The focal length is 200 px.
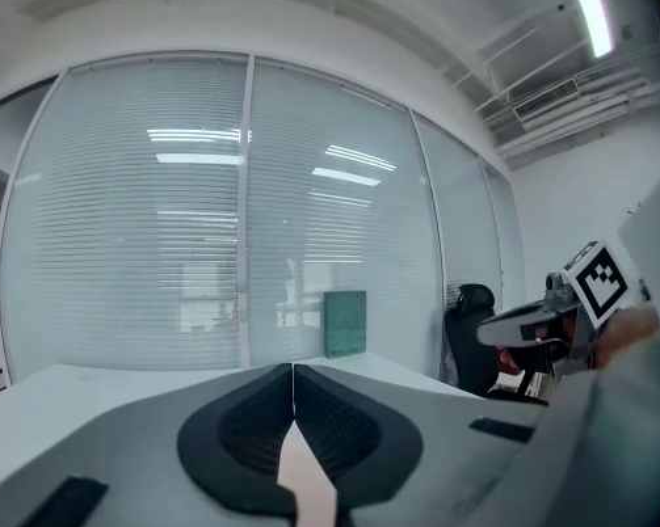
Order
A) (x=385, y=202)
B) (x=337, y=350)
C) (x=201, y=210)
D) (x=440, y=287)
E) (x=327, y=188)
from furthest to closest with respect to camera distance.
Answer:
(x=440, y=287) → (x=385, y=202) → (x=327, y=188) → (x=337, y=350) → (x=201, y=210)

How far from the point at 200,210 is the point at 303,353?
0.648m

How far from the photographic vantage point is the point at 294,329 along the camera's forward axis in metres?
0.704

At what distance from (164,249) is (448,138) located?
2.113m

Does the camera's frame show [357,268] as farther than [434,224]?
No

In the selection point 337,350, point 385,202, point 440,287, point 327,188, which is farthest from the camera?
point 440,287

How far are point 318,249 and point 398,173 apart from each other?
69.3 centimetres

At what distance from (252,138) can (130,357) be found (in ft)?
3.104

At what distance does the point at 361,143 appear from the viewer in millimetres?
979

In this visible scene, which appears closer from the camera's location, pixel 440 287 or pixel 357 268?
pixel 357 268

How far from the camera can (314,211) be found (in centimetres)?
80.0

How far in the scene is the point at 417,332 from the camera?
1.021 metres

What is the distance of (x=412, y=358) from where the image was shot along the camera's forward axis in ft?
3.250

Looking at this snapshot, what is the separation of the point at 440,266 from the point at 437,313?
0.905 feet

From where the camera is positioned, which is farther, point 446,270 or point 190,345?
point 446,270

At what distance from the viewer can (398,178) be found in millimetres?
1067

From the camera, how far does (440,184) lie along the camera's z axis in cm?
125.8

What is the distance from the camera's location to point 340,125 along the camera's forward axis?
933 millimetres

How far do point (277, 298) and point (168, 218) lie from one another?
1.570 feet

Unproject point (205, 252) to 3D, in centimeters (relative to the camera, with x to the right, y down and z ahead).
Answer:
(-41.1, -3.9, 57.5)

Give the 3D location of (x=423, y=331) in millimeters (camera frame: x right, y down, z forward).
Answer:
(521, 366, 1042)

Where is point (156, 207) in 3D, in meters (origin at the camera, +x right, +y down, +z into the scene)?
(-0.577, -0.198, 0.504)

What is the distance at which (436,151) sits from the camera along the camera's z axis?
1.318m
